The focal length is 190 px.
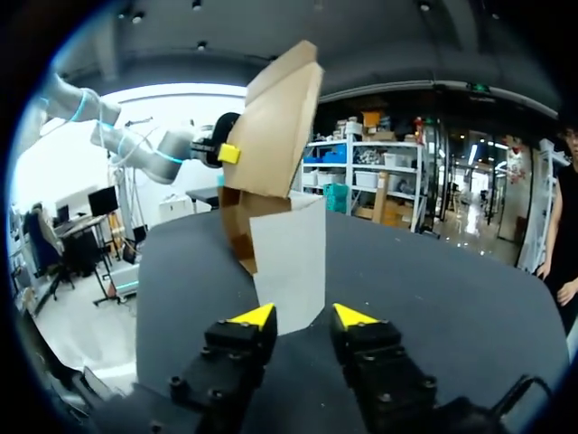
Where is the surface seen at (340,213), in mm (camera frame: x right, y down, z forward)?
(154, -75, 756)

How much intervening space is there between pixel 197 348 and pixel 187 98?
3.480m

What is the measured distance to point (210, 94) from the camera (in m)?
2.294

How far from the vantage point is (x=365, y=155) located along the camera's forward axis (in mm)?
2669

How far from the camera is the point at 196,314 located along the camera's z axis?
20.2cm

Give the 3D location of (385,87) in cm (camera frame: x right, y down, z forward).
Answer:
(137.6, -240.6, 222.7)

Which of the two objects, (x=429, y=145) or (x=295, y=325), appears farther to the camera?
(x=429, y=145)

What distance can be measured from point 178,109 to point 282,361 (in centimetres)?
342.5

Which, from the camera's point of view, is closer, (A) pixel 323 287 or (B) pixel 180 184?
(A) pixel 323 287

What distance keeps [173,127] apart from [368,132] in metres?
2.800

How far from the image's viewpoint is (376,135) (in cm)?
234.0

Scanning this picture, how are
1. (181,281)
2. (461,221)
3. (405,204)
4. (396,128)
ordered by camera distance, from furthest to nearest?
(461,221) → (405,204) → (396,128) → (181,281)

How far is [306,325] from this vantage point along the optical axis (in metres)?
0.196

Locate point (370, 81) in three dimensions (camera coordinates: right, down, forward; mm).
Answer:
(1167, -2562, 2307)

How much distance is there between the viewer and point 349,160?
9.303 ft

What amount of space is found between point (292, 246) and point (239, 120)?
9.79 inches

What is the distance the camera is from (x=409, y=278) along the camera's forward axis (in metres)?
0.285

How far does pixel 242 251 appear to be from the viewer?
0.348 meters

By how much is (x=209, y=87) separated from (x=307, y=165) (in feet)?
7.788

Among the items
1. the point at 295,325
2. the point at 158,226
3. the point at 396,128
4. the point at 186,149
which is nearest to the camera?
the point at 295,325

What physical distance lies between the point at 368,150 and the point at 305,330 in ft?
9.848

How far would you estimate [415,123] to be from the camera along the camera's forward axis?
1.850m

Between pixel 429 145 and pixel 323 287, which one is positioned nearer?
pixel 323 287
